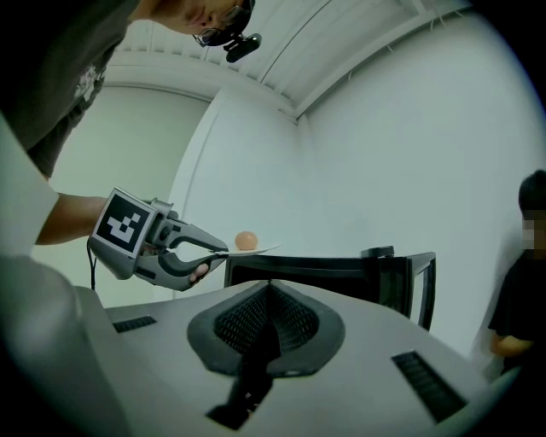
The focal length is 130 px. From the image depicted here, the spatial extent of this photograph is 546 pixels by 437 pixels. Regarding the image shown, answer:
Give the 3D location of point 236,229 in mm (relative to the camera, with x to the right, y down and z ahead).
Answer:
(-226, 67, 783)

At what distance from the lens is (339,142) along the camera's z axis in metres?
0.988

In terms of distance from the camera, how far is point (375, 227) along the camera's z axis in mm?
703

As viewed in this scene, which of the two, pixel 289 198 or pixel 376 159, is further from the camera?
pixel 289 198

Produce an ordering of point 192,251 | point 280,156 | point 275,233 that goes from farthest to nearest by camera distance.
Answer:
point 280,156
point 275,233
point 192,251

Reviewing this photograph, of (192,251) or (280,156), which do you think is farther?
(280,156)

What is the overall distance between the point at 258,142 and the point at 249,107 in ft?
1.711

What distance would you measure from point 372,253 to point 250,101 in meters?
1.692

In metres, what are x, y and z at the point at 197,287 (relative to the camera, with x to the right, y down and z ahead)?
(-0.404, 0.368, 0.587)

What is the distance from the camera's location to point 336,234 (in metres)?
0.926

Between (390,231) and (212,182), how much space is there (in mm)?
1142

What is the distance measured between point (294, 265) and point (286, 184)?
93.2cm

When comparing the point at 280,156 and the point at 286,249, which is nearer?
the point at 286,249

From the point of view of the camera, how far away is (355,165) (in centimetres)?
85.9

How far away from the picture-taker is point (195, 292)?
1.884 feet

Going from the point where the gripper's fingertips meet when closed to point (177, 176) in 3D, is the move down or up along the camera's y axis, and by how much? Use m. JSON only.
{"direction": "up", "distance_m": 0.299}

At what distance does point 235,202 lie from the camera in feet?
2.686

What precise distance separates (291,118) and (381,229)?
1636 millimetres

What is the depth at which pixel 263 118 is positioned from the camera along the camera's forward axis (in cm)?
116.3

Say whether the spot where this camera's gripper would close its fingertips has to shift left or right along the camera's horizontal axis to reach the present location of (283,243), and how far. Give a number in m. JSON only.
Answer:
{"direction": "right", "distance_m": 0.084}

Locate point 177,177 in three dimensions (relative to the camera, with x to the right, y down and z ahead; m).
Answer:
(-0.554, -0.235, 0.636)

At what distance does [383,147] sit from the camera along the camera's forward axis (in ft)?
2.212

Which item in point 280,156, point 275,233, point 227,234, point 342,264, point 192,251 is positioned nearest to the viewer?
point 342,264

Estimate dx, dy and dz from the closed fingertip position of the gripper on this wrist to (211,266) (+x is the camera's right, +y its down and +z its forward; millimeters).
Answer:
(-89, 22, 76)

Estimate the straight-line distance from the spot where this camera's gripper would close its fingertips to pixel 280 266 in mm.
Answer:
171

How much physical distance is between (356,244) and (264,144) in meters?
1.103

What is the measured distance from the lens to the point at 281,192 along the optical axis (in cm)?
104.5
